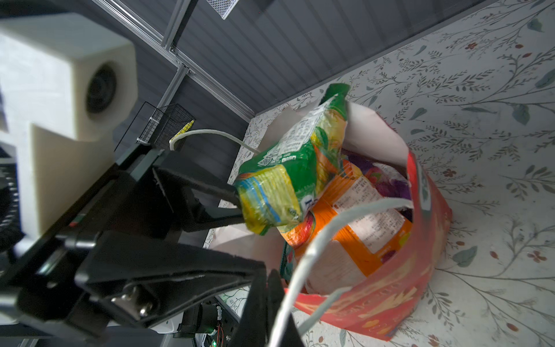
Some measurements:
please estimate depth for pixel (314, 20)
No need to be exact.
~0.53 m
If you stretched a string from pixel (157, 108) straight to pixel (125, 183), how long would it be? No need to be exact.
~0.74 m
What distance separates pixel (157, 108) from the camera? No need to be exact.
~0.73 m
pixel (375, 101) further from lens than pixel (125, 183)
yes
